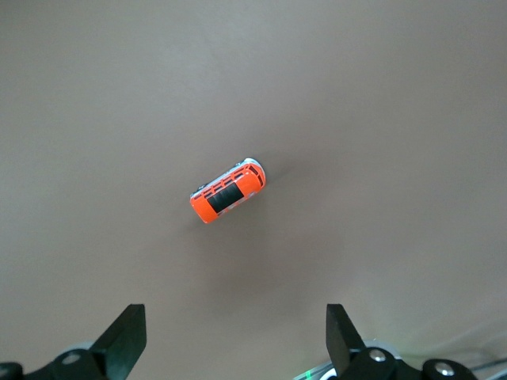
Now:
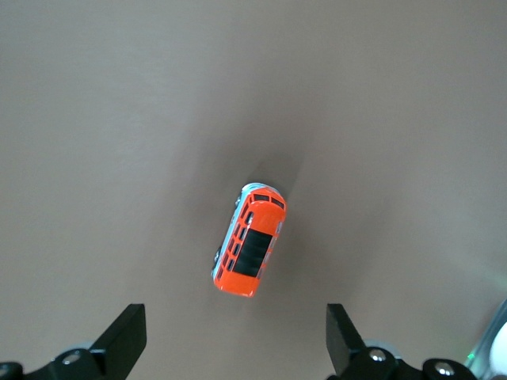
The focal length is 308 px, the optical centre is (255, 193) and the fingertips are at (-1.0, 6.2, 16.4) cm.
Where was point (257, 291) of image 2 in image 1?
[211, 222]
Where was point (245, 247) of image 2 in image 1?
[224, 191]
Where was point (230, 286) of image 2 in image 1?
[199, 208]
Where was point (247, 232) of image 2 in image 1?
[232, 183]
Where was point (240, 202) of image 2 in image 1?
[239, 165]
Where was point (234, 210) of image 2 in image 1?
[232, 167]
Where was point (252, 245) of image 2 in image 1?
[229, 193]
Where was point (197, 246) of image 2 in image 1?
[192, 174]
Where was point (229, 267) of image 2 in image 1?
[206, 196]
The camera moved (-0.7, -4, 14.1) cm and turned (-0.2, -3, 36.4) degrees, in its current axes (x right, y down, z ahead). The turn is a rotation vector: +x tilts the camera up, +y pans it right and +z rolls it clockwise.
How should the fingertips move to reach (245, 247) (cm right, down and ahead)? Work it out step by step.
Match in image 1: (224, 191)
Lens distortion: small
Corrected for the turn = (224, 191) rotated by (0.2, 3, -36.4) degrees = (244, 204)
Disparity in y = 204 - 247 = -43 px
Pixels from centre = 204 - 193 = 11 px
Depth = (focal length × move down - pixels from centre × move ahead) / disparity = (308 × (-4) - 11 × 14.1) / (-43) = (-1232 - 155.1) / (-43) = -1387.1 / (-43) = 32.3 cm
Right of the camera = (x - centre x) × depth / focal length = (245 - 255) × 32.3 / 308 = -1.0 cm
Down from the camera = (y - centre y) × depth / focal length = (247 - 193) × 32.3 / 308 = 5.7 cm
Offset = (right, down, depth) - fingertips = (-1.0, 5.7, 32.3) - (-1.0, 6.2, 16.4) = (0.0, -0.5, 15.9) cm
Is that point where the fingertips would close? no
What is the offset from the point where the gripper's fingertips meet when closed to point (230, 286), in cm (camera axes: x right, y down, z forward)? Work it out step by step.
Match in image 1: (199, 208)
Lens distortion: small
Corrected for the turn = (199, 208) rotated by (0.2, 3, -36.4) degrees = (234, 232)
Disparity in y = 232 - 286 = -54 px
Pixels from centre = 232 - 193 = 39 px
Depth = (focal length × move down - pixels from centre × move ahead) / disparity = (308 × (-4) - 39 × 14.1) / (-54) = (-1232 - 549.9) / (-54) = -1781.9 / (-54) = 33.0 cm
Right of the camera = (x - centre x) × depth / focal length = (230 - 255) × 33.0 / 308 = -2.7 cm
Down from the camera = (y - centre y) × depth / focal length = (286 - 193) × 33.0 / 308 = 10.0 cm
Offset = (right, down, depth) - fingertips = (-2.7, 10.0, 33.0) - (-1.0, 6.2, 16.4) = (-1.7, 3.8, 16.6) cm
Is that point where the fingertips would close? no
